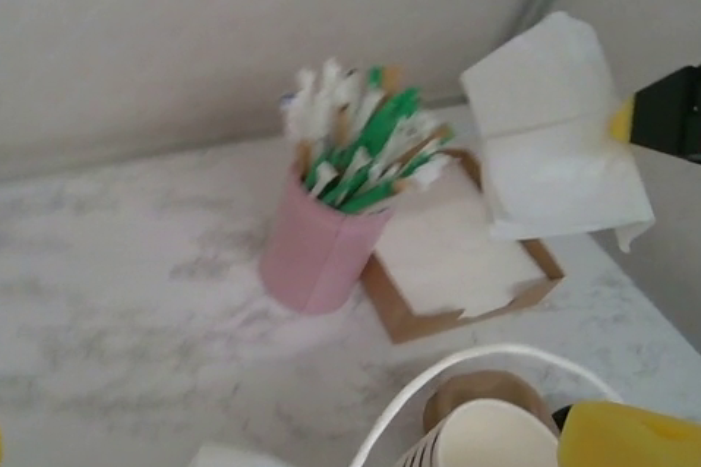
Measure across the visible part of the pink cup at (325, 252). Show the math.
Real size ≈ 9.5 cm
Edges: (270, 231), (361, 267)
Size in pixels = √((361 - 270)² + (267 - 231)²) = 98 px
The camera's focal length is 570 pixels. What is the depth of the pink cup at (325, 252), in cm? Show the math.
Depth = focal length · real size / size in pixels = 570 · 9.5 / 98 = 55.3 cm
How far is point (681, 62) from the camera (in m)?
0.681
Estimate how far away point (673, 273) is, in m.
0.747
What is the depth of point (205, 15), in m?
0.601
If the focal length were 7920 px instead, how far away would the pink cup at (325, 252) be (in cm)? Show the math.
Depth = focal length · real size / size in pixels = 7920 · 9.5 / 98 = 767.8 cm
